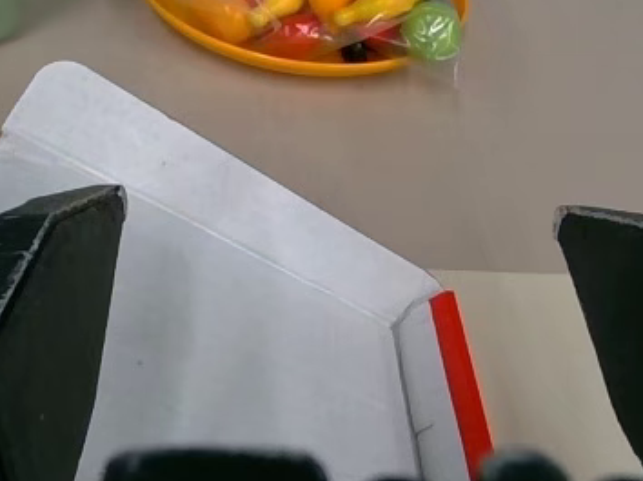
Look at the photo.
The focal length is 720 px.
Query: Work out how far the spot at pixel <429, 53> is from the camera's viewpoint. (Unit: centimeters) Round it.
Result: ~36 centimeters
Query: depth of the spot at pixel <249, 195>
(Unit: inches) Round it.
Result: ~8 inches
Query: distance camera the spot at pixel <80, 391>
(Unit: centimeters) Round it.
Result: ~8 centimeters
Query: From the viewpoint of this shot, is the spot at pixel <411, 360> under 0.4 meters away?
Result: yes
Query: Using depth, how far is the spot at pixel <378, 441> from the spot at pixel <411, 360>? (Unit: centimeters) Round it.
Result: ~3 centimeters
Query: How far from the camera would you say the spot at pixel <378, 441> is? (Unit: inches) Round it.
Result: ~8 inches
